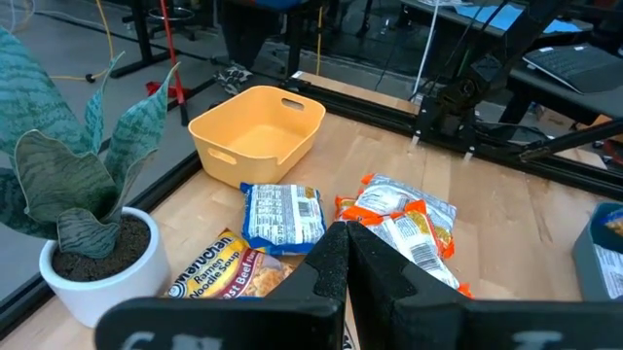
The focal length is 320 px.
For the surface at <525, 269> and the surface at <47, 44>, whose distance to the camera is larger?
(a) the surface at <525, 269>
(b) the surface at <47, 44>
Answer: (b)
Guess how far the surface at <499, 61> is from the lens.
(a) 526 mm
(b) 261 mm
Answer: (a)
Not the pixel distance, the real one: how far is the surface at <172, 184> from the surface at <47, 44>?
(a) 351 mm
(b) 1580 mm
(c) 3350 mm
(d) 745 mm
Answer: (c)
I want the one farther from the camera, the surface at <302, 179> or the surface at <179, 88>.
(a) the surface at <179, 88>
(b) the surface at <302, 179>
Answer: (a)
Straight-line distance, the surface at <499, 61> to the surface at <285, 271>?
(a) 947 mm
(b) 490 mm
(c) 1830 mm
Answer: (b)
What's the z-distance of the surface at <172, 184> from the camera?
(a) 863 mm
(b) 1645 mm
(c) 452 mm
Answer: (c)
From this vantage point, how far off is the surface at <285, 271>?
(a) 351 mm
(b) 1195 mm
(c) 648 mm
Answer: (a)
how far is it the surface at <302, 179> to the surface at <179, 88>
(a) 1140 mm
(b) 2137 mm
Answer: (b)
